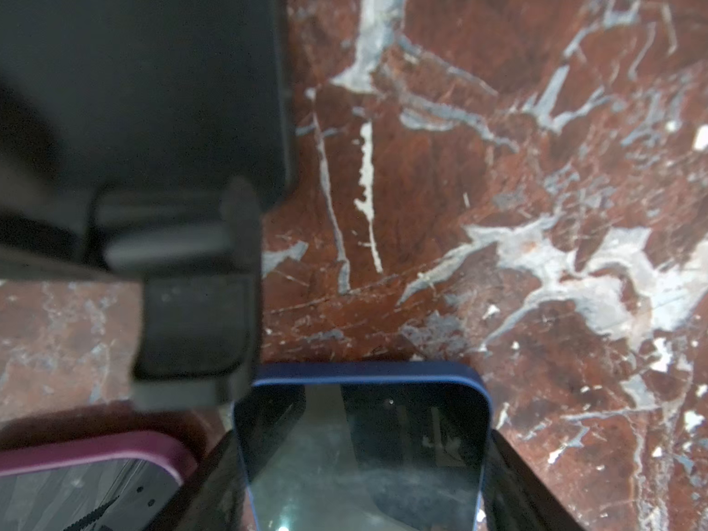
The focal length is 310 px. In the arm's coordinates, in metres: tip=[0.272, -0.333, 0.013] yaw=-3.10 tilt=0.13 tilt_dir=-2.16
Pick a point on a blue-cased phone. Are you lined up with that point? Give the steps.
Blue-cased phone: at (367, 417)
Where the gripper would land: (367, 446)
Offset right in the picture: about 0.000 m
Offset up in the picture: about 0.017 m
Picture right, in the arm's axes = (cos(yaw), sin(yaw)) = (cos(-3.10), sin(-3.10)) = (-0.999, -0.042)
Picture up, in the arm's axes = (-sin(yaw), cos(yaw)) = (0.042, -0.999)
Move = offset right * picture right + offset up * picture up = 0.000 * (-0.999, -0.042) + 0.017 * (0.042, -0.999) = (0.001, -0.017) m
Goal = tip + move = (0.272, -0.333) + (0.001, -0.017) = (0.273, -0.350) m
Distance to move = sqrt(0.001^2 + (-0.017)^2) = 0.017 m
Lined up (within 0.02 m)? 0.017 < 0.02, so yes
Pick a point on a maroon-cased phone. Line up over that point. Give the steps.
Maroon-cased phone: at (63, 479)
Where the gripper would land: (367, 446)
Offset right in the picture: about -0.086 m
Offset up in the picture: about -0.001 m
Picture right, in the arm's axes = (cos(yaw), sin(yaw)) = (cos(-3.10), sin(-3.10)) = (-0.999, -0.042)
Picture up, in the arm's axes = (-sin(yaw), cos(yaw)) = (0.042, -0.999)
Move = offset right * picture right + offset up * picture up = -0.086 * (-0.999, -0.042) + (-0.001) * (0.042, -0.999) = (0.086, 0.005) m
Goal = tip + move = (0.272, -0.333) + (0.086, 0.005) = (0.358, -0.328) m
Distance to move = sqrt(0.086^2 + 0.005^2) = 0.086 m
Lined up already (within 0.02 m)? 0.086 >= 0.02, so no
